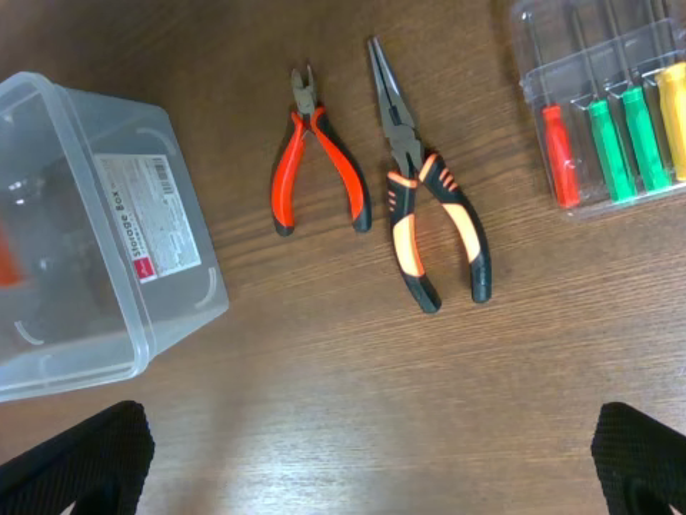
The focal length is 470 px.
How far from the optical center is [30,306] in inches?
18.81

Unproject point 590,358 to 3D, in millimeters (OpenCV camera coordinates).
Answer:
(147, 59, 265)

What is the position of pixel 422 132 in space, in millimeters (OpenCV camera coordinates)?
(48, -76, 278)

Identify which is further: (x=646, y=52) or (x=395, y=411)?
(x=395, y=411)

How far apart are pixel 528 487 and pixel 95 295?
15.38 inches

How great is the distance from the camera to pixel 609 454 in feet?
0.285

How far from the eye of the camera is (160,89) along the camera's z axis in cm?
35.4

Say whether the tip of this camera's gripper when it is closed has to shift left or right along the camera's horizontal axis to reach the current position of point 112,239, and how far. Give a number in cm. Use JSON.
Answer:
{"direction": "left", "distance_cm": 13.6}

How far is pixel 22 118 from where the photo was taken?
1.040 feet

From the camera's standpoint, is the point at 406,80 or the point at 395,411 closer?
the point at 406,80

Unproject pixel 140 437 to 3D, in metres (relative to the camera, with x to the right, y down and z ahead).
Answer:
(-0.041, 0.036, 0.095)

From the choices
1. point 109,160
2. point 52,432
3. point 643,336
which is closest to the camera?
point 643,336

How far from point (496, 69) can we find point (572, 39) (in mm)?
40

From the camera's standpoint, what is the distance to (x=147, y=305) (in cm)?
28.5

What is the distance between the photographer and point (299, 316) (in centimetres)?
34.5

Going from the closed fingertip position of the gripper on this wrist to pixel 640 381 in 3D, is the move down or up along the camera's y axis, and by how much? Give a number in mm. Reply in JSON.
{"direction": "down", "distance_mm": 37}

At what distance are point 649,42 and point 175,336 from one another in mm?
306

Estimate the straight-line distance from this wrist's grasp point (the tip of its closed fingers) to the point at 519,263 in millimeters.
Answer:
205

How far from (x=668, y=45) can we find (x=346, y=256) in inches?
8.30

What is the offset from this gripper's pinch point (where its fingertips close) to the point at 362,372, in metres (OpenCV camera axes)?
(0.009, 0.048, 0.238)

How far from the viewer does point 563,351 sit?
270 mm

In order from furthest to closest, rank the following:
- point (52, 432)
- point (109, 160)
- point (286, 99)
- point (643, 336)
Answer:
point (52, 432) → point (286, 99) → point (109, 160) → point (643, 336)

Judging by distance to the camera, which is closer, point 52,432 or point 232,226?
point 232,226

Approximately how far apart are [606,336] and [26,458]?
0.274 meters

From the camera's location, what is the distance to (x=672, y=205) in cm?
23.1

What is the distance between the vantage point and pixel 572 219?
253 millimetres

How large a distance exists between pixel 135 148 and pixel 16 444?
0.436 m
